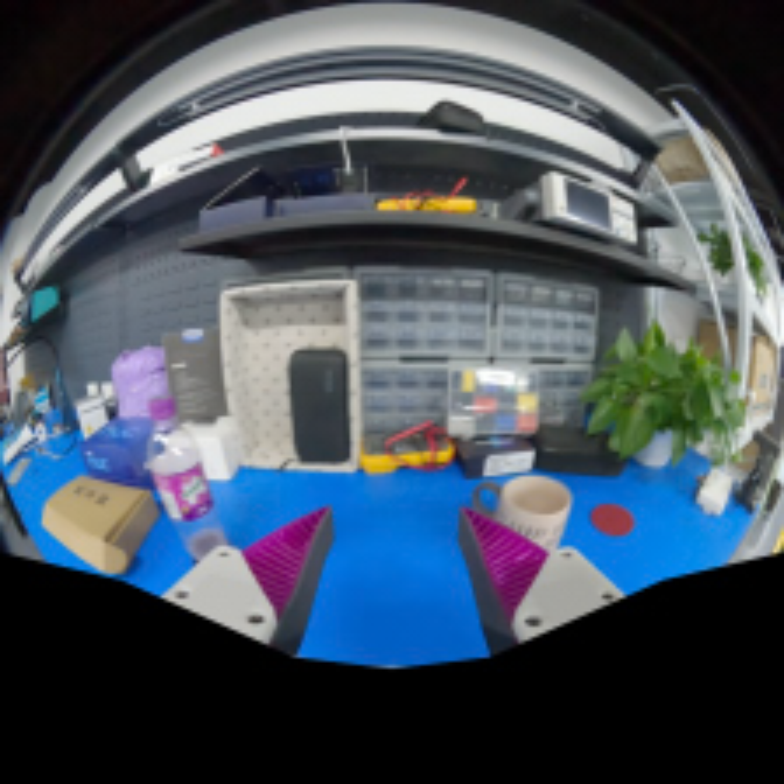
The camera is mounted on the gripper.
1. I'm wondering whether the black panel is less wide than 40 millimetres. Answer yes or no.
No
2. Which has more distance from the camera: the blue table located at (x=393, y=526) or the pink label?
blue table
3. Could you estimate how far the white cup is from the camera (mm)? Just the number.
490
